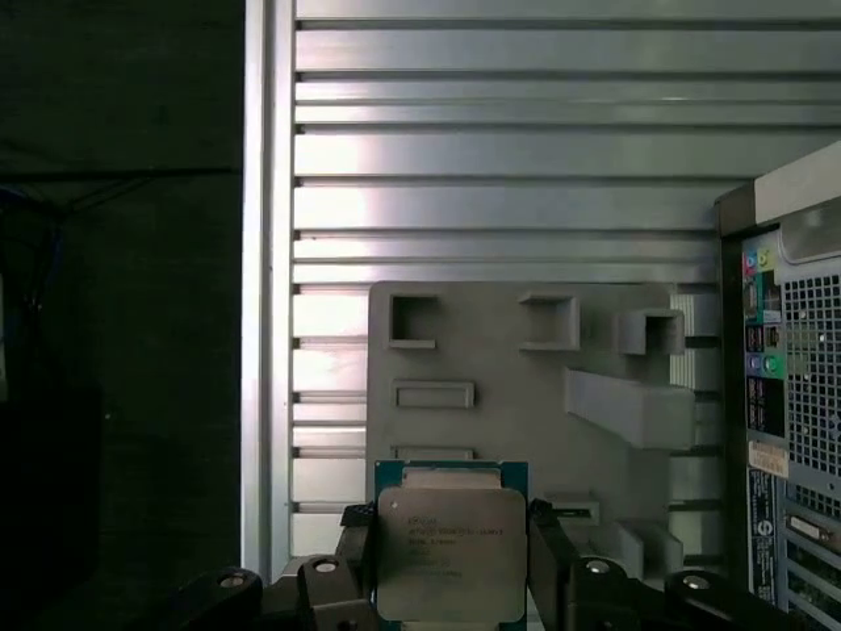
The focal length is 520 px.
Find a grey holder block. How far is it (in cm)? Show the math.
Pixel: (652, 417)
Edge pixels: (624, 440), (634, 381)
Span in the image = sqrt((634 - 624)^2 + (440 - 381)^2) = 60 px
Real span: about 2.9 cm
Distance from the camera = focal length * real span / span in the image = 520 * 2.9 / 60 = 25.1 cm
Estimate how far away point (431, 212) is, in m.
0.39
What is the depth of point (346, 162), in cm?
38.6
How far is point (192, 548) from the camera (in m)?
1.21
